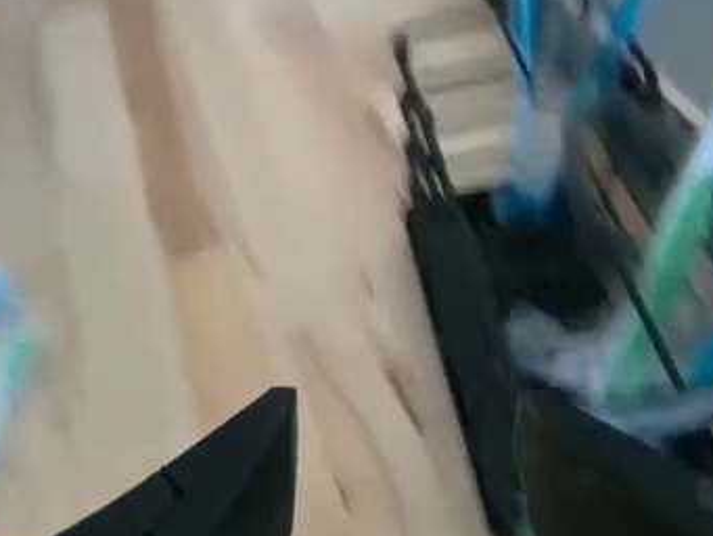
In this image, the depth of the point at column 653, row 369 is roughly sixteen centimetres.
The range from the camera to the point at column 34, row 70 is forty-five centimetres.
Measured from the camera, the farther of the point at column 371, row 417 and the point at column 162, row 308 is the point at column 162, row 308.
